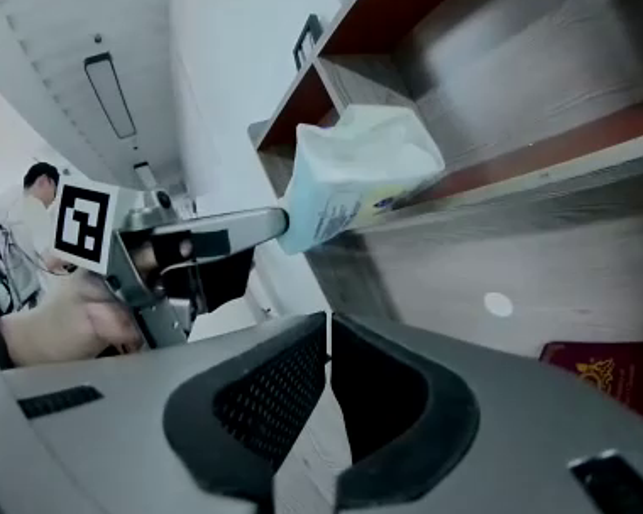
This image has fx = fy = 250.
the surface at (545, 198) camera depth: 9 inches
the surface at (401, 22) z distance from camera: 9 inches
the surface at (146, 66)-the surface at (180, 333) closer to camera: the surface at (180, 333)
measured depth of the surface at (166, 109): 94 inches
z offset the surface at (280, 305) from the surface at (251, 61): 46 inches
distance between the surface at (166, 109) and the surface at (401, 22): 126 inches
